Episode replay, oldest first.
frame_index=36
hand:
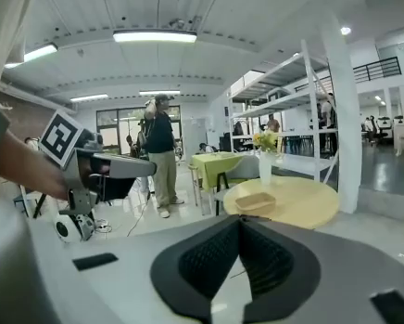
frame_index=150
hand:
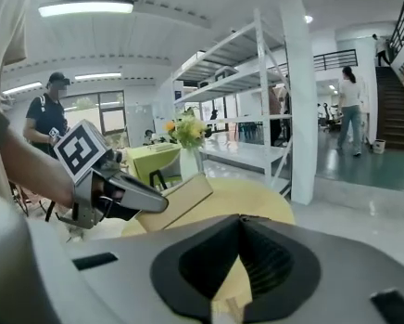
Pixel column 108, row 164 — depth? About 0.22 metres.
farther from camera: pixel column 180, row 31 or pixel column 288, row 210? Pixel column 180, row 31.
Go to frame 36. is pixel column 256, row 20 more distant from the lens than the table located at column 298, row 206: Yes.
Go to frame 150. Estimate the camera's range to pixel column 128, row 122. About 4.65 metres.
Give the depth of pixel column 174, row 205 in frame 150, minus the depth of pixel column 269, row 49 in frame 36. -1.68 metres.
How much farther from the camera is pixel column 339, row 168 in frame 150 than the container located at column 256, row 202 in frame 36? 0.64 metres.
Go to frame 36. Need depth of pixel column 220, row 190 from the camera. About 1.59 metres.
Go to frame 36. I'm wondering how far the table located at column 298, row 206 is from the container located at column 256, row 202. About 0.19 metres.
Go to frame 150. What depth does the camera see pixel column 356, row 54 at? About 2.38 metres.
